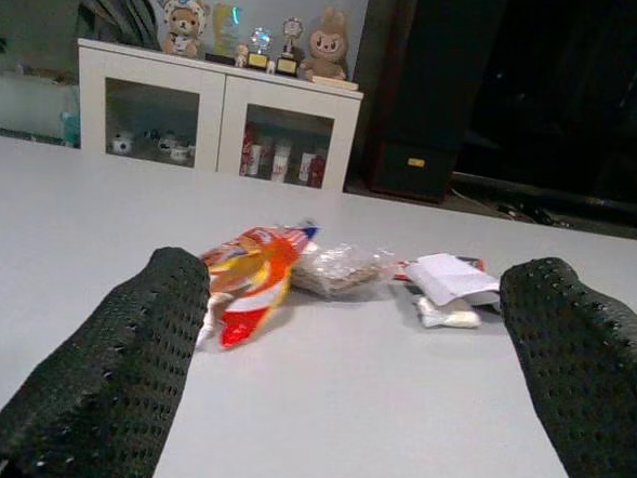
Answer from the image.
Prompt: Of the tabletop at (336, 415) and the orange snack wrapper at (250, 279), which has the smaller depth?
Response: tabletop

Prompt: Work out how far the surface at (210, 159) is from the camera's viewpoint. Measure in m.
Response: 1.189

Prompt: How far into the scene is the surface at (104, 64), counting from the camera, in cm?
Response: 107.4

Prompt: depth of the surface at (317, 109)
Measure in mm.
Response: 1159

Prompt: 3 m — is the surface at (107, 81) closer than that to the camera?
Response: yes

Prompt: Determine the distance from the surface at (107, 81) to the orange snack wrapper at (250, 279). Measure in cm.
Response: 99.4

